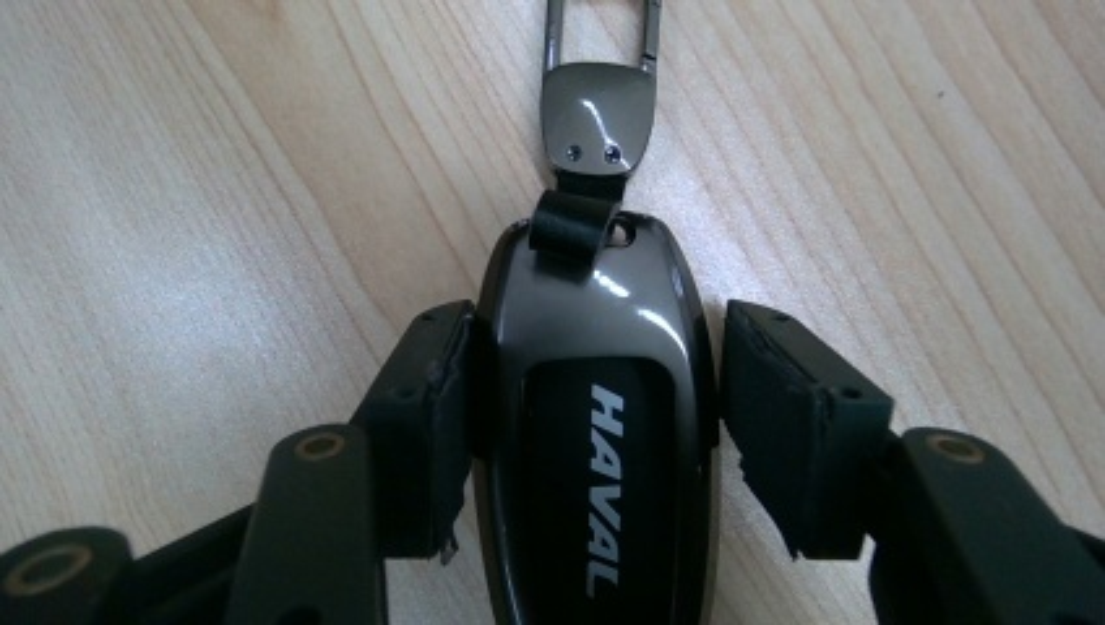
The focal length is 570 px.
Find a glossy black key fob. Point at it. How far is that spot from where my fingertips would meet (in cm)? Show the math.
Where the fingertips would meet: at (595, 355), depth ~ 11.2 cm
Glossy black key fob: at (595, 485), depth ~ 8.3 cm
Forward = object depth - fingertip depth = 8.3 - 11.2 = -2.9 cm
Right of the fingertips ~ -0.2 cm
Down from the fingertips ~ 1.7 cm
Distance = sqrt(forward**2 + right**2 + down**2) = sqrt((-2.9)**2 + (-0.2)**2 + 1.7**2) = 3.4 cm
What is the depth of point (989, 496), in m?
0.06
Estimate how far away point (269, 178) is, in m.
0.11
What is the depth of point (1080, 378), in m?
0.11
